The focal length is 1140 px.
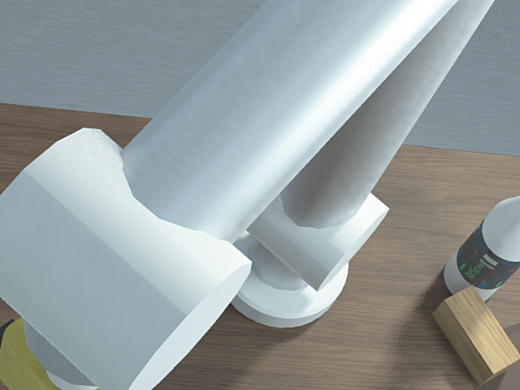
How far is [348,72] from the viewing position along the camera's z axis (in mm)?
626

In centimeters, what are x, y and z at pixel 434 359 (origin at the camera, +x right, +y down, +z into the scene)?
(18.6, 17.5, 121.7)

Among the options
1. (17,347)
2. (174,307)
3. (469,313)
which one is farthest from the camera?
(469,313)

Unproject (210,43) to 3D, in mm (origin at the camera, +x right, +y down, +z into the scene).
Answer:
(-102, -309, 2332)

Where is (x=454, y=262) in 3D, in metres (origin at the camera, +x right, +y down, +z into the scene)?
(0.211, 0.073, 1.237)

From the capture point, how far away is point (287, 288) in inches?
46.34

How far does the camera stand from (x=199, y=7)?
2.37 meters

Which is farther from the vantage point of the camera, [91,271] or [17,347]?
[17,347]

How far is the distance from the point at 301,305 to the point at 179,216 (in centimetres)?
59.1

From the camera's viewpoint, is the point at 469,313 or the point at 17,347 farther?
the point at 469,313

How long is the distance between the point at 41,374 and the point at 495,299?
2.212ft

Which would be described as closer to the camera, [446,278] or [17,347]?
[17,347]

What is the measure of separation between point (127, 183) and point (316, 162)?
1.291ft

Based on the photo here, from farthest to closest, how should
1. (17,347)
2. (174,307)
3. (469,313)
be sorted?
(469,313)
(17,347)
(174,307)

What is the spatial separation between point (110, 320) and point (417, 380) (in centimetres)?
68.3

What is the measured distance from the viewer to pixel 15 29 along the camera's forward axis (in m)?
2.25

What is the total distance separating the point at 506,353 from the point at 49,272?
719 millimetres

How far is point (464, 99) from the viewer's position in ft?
7.86

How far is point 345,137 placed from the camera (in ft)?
3.05

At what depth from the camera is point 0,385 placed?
1.11m

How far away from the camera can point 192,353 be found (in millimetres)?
1166

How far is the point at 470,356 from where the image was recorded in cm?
120.3

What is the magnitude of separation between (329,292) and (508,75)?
138.9 cm
